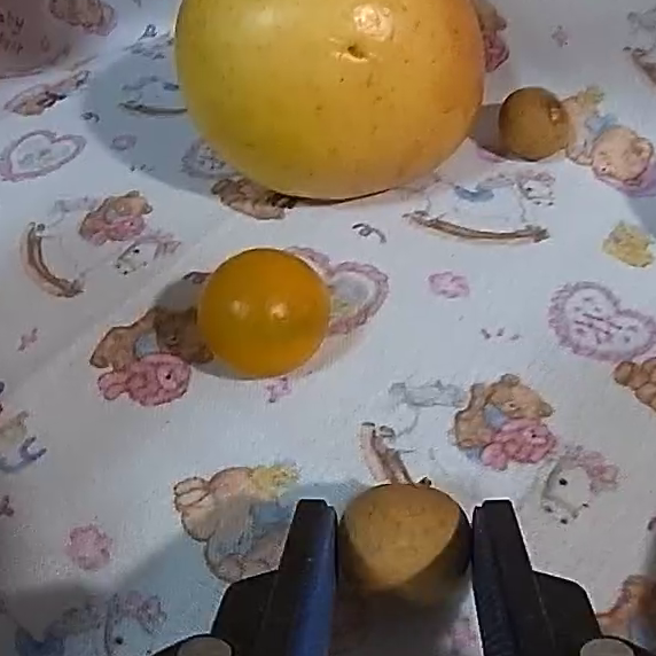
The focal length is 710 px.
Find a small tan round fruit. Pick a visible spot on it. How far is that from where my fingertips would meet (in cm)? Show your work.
Where the fingertips would meet: pixel (410, 532), depth ≈ 12.9 cm
Small tan round fruit: pixel (400, 536), depth ≈ 11.6 cm
Forward = object depth - fingertip depth = 11.6 - 12.9 = -1.3 cm
Right of the fingertips ≈ -0.2 cm
Down from the fingertips ≈ -0.3 cm
Straight-line distance = sqrt(forward^2 + right^2 + down^2) = sqrt((-1.3)^2 + (-0.2)^2 + (-0.3)^2) = 1.3 cm
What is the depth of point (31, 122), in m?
0.242
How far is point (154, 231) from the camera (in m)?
0.196
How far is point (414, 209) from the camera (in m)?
0.203
